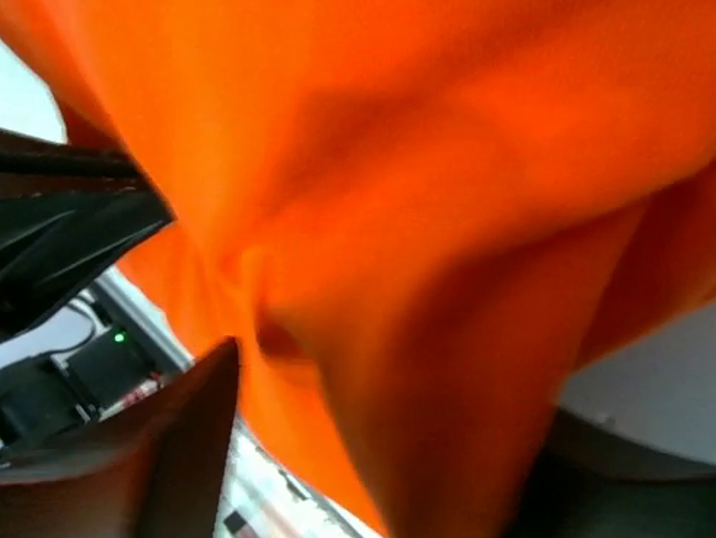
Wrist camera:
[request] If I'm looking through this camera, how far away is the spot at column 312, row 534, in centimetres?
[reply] 47.3 centimetres
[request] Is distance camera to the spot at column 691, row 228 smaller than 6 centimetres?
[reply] No
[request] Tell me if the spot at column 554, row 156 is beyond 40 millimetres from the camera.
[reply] Yes
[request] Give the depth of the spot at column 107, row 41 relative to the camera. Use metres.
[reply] 0.105 metres
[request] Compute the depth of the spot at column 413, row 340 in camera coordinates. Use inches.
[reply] 3.1 inches
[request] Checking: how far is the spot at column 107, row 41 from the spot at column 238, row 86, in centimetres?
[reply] 3.7 centimetres
